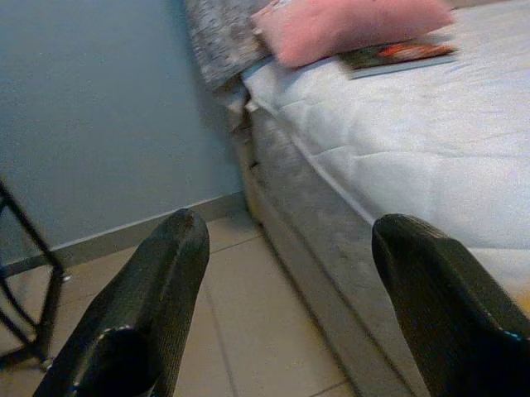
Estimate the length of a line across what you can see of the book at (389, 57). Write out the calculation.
Real size ≈ 21.5 cm
Endpoints: (344, 65), (455, 47)
Size in the image = √((455 − 344)² + (65 − 47)²) = 112 px
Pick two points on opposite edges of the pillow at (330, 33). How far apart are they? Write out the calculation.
Real size ≈ 37.9 cm
Endpoints: (258, 33), (425, 33)
Size in the image = 425 − 258 = 167 px
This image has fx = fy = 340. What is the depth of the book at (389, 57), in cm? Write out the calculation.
Distance = focal length × real size / size in the image = 340 × 21.5 / 112 = 65.3 cm
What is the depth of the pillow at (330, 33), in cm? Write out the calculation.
Distance = focal length × real size / size in the image = 340 × 37.9 / 167 = 77.2 cm
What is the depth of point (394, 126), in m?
0.476
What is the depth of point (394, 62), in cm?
65.1
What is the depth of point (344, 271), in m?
0.576
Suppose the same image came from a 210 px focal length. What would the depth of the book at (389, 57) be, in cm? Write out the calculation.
Distance = focal length × real size / size in the image = 210 × 21.5 / 112 = 40.3 cm
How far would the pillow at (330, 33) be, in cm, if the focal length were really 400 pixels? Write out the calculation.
Distance = focal length × real size / size in the image = 400 × 37.9 / 167 = 90.8 cm
